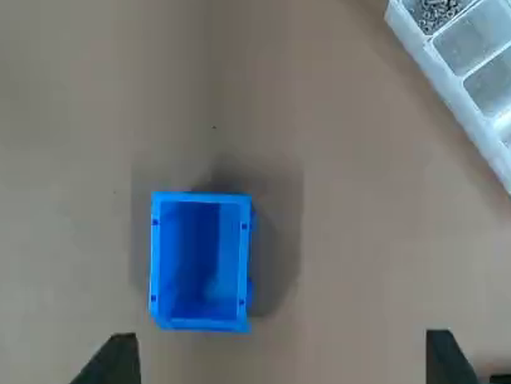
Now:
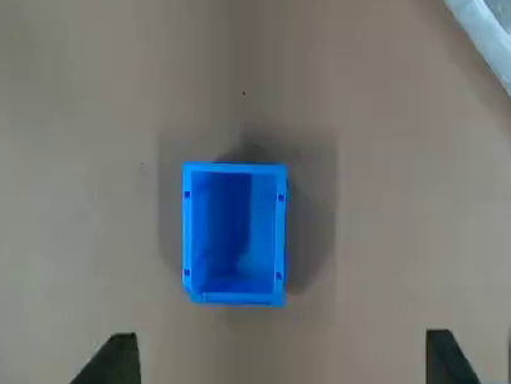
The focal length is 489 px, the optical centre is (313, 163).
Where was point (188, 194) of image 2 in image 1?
[156, 222]
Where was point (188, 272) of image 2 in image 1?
[154, 298]
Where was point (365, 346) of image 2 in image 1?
[328, 374]
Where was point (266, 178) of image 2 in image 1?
[231, 207]
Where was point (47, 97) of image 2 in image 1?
[26, 128]
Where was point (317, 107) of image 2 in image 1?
[284, 141]
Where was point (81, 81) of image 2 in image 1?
[59, 113]
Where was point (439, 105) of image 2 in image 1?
[399, 140]
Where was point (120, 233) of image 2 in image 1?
[91, 260]
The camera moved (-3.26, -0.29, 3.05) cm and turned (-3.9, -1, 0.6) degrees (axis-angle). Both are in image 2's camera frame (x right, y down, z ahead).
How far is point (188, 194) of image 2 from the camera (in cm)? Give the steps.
Match in image 1: (156, 222)
Lens distortion: small
Corrected for the turn = (156, 222) rotated by (3.9, 1, -0.6) degrees = (167, 190)
Disparity in x = 167 − 188 = -21 px
Pixels from centre = 167 − 313 = -146 px
Depth = (focal length × move right − pixels from centre × move ahead) ÷ disparity = (489 × (-3.26) − (-146) × 3.05) ÷ (-21) = (-1594.14 − (-445.3)) ÷ (-21) = -1148.84 ÷ (-21) = 54.7 cm
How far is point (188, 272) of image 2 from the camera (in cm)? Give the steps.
Match in image 1: (154, 298)
Lens distortion: small
Corrected for the turn = (154, 298) rotated by (3.9, 1, -0.6) degrees = (167, 264)
Disparity in x = 167 − 188 = -21 px
Pixels from centre = 167 − 313 = -146 px
Depth = (focal length × move right − pixels from centre × move ahead) ÷ disparity = (489 × (-3.26) − (-146) × 3.05) ÷ (-21) = (-1594.14 − (-445.3)) ÷ (-21) = -1148.84 ÷ (-21) = 54.7 cm
